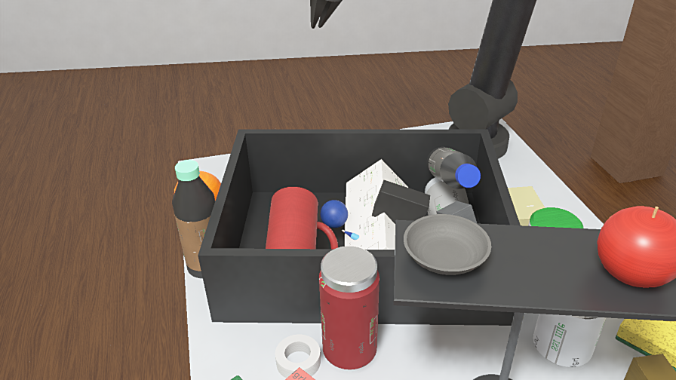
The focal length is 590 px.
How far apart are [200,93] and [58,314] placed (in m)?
1.41

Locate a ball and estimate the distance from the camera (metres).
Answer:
[334,213], 0.844 metres

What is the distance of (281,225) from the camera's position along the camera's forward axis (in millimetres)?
765

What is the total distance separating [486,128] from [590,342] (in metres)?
0.46

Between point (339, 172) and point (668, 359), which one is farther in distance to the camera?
point (339, 172)

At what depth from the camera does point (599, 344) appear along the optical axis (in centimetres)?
75.1

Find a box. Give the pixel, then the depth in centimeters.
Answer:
[400, 202], 79.7 centimeters

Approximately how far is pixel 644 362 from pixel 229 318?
1.649ft

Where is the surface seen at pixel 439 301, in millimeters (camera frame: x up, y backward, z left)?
(-97, -514, -88)

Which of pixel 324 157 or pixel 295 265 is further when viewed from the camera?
pixel 324 157

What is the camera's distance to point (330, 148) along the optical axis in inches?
37.87

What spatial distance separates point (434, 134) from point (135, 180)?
164.4cm

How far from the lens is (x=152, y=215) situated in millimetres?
2117

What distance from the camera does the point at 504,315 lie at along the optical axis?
0.77 metres

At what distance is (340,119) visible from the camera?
2.65 meters

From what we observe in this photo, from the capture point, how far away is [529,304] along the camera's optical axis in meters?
0.51

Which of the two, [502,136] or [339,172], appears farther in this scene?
[502,136]

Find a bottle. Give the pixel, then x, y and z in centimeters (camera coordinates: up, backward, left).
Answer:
(453,167), at (3.0, -80.2, -15.5)

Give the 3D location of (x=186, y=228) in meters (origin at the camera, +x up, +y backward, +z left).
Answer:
(-0.052, -0.803, 0.204)

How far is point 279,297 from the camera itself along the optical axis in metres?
0.76
